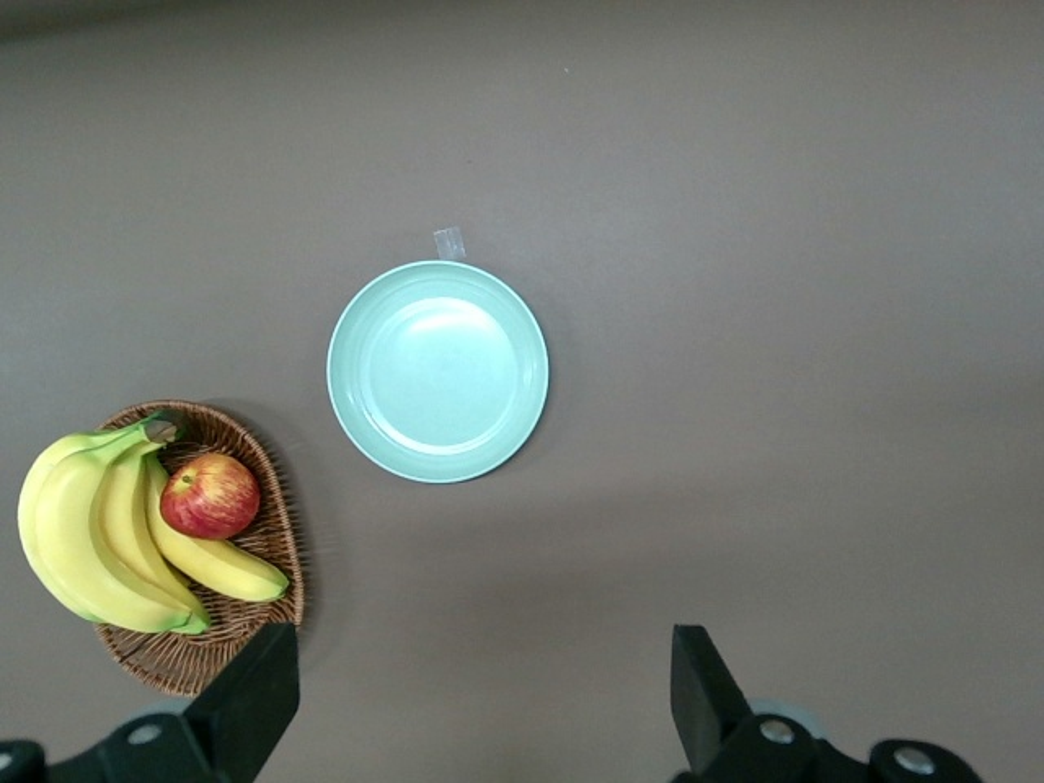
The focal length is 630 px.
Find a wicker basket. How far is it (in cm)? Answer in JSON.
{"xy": [180, 664], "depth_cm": 60.3}
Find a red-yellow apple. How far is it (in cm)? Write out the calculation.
Pixel: (212, 498)
Edge pixels: (180, 531), (243, 467)
Span in pixels = √((243 − 180)² + (531 − 467)²) = 90 px
Real span ≈ 7.2 cm
Distance from the camera = focal length × real span ÷ span in pixels = 630 × 7.2 ÷ 90 = 50.4 cm
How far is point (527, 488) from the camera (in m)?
0.59
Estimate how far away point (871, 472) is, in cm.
57.6
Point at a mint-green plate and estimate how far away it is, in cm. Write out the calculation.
Pixel: (436, 359)
Edge pixels: (437, 261), (437, 482)
Span in pixels = 482 − 261 = 221 px
Real span ≈ 19.8 cm
Distance from the camera = focal length × real span ÷ span in pixels = 630 × 19.8 ÷ 221 = 56.4 cm
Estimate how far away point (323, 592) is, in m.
0.61
